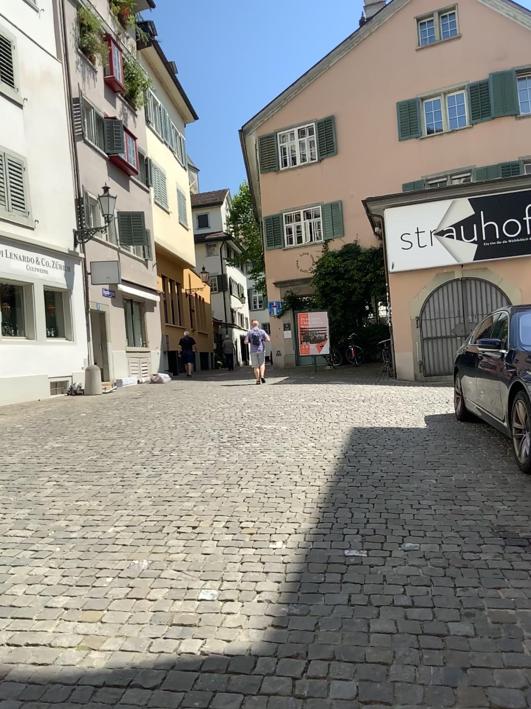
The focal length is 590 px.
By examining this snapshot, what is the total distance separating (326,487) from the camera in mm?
4574

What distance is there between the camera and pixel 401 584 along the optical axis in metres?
2.83

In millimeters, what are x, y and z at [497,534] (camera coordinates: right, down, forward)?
(1337, 1051, 3412)

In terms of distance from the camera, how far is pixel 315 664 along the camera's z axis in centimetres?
222

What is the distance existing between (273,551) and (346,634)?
941 millimetres

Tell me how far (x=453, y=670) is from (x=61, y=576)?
6.71ft

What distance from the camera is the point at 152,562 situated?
3.23 m

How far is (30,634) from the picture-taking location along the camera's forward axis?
255 cm

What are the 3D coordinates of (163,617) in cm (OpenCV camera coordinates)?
(-46, 117, 261)

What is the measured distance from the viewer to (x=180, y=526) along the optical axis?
3.81m

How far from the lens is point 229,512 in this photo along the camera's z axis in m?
4.07

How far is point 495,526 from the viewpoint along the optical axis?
140 inches

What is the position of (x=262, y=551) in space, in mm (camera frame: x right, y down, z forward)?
(-22, 1116, 3318)

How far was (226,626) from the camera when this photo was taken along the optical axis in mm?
2520
